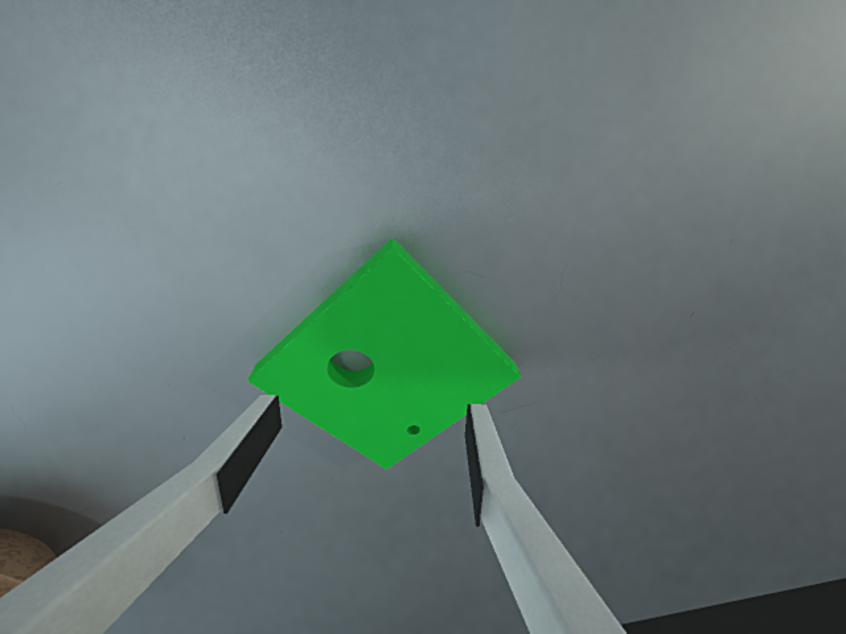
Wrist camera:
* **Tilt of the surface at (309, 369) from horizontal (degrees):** 0°
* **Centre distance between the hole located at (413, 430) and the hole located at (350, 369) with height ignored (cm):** 4 centimetres
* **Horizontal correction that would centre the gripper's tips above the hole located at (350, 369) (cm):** 2 centimetres
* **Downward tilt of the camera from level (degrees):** 60°
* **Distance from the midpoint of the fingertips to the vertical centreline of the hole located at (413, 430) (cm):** 5 centimetres
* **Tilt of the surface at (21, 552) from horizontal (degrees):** 44°
